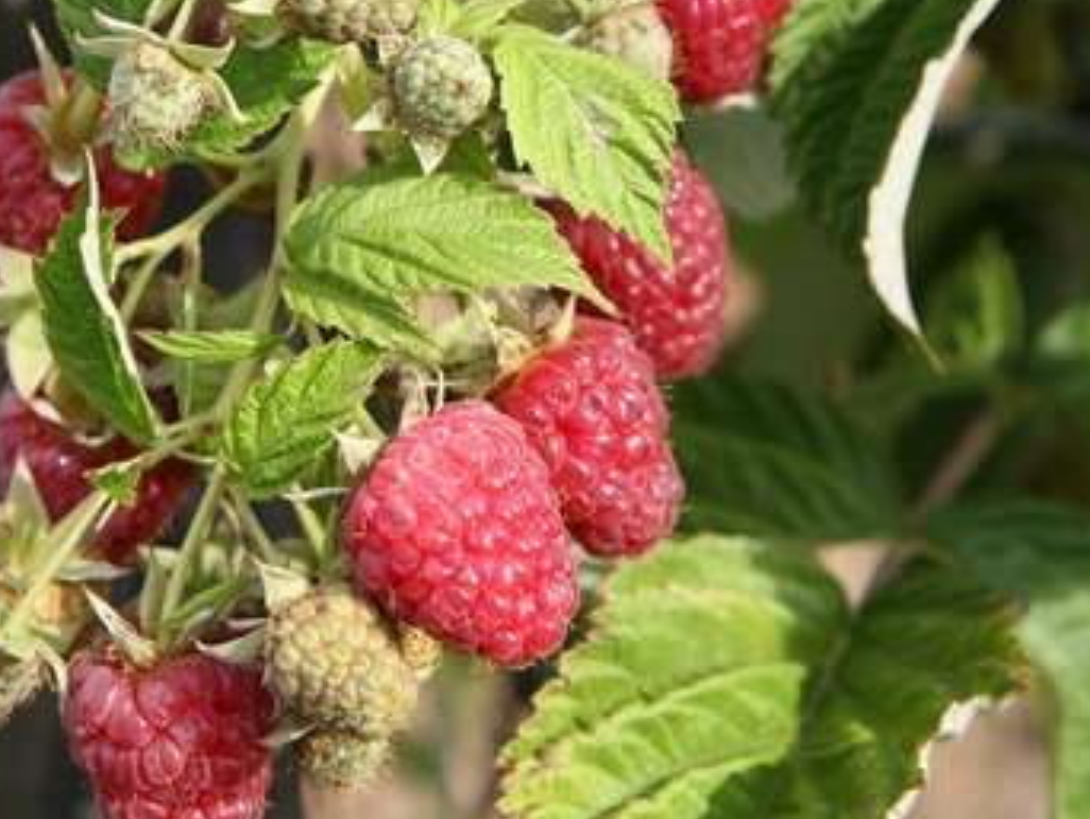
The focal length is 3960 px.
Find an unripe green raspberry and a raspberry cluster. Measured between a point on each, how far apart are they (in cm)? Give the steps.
Unripe green raspberry: pixel (339, 664), depth ≈ 32.2 cm
Raspberry cluster: pixel (457, 422), depth ≈ 32.9 cm
Difference in the image plane ≈ 2.2 cm
Depth difference = 32.9 - 32.2 = 0.7 cm
Distance = √(difference in the image plane² + depth difference²) = √(2.2² + 0.7²) = 2.3 cm
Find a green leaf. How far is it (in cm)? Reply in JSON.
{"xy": [913, 20], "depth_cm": 37.6}
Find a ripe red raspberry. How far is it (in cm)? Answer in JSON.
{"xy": [466, 536], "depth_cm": 32.0}
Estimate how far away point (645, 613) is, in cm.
38.9
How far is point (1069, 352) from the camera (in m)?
0.48
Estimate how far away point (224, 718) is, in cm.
33.4
